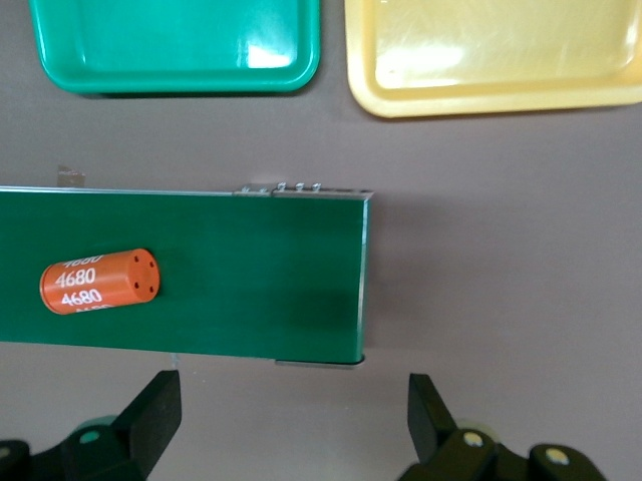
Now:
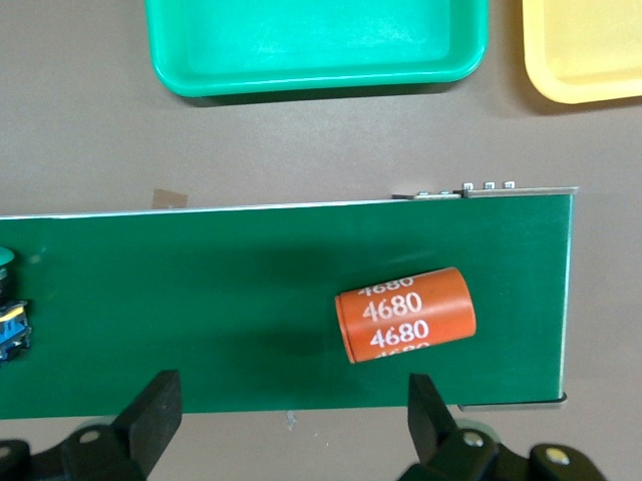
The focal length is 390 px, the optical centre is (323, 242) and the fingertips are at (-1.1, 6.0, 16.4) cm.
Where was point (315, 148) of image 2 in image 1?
[188, 140]
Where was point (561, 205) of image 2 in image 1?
[356, 208]
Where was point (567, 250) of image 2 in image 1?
[362, 243]
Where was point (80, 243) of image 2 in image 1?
out of view
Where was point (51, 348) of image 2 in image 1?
out of view
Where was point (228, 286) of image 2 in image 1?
[94, 253]
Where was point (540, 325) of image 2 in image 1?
[342, 302]
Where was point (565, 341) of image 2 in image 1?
[362, 315]
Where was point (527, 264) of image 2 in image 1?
[329, 253]
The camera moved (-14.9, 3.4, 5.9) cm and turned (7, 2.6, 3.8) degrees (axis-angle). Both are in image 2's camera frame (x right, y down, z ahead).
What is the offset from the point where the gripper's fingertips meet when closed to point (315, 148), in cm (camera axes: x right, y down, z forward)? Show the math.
In image 1: (188, 140)
Lens distortion: small
Without the rotation = (188, 140) rotated by (-7, -2.6, -3.8) degrees = (166, 198)
Shift in x = 166 - 315 = -149 px
Pixels from centre = 166 - 323 = -157 px
Depth = (focal length * move right - pixels from centre * move ahead) / shift = (390 * (-14.9) - (-157) * 5.9) / (-149) = (-5811 - (-926.3)) / (-149) = -4884.7 / (-149) = 32.8 cm
Right of the camera = (x - centre x) * depth / focal length = (315 - 323) * 32.8 / 390 = -0.7 cm
Down from the camera = (y - centre y) * depth / focal length = (148 - 242) * 32.8 / 390 = -7.9 cm
Offset = (right, down, depth) - fingertips = (-0.7, -7.9, 32.8) - (-1.1, 6.0, 16.4) = (0.4, -13.9, 16.4) cm
Would closing now pinch that exact spot? no
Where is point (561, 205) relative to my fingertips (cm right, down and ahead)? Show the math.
In image 1: (356, 208)
Lens distortion: small
Without the rotation = (356, 208) rotated by (-7, -2.6, -3.8) degrees = (337, 254)
Shift in x = 337 - 561 = -224 px
Pixels from centre = 337 - 323 = 14 px
Depth = (focal length * move right - pixels from centre * move ahead) / shift = (390 * (-14.9) - 14 * 5.9) / (-224) = (-5811 - 82.6) / (-224) = -5893.6 / (-224) = 26.3 cm
Right of the camera: about 16.2 cm
Down from the camera: about -2.5 cm
Offset = (right, down, depth) - fingertips = (16.2, -2.5, 26.3) - (-1.1, 6.0, 16.4) = (17.3, -8.5, 9.9) cm
Would closing now pinch that exact spot? no
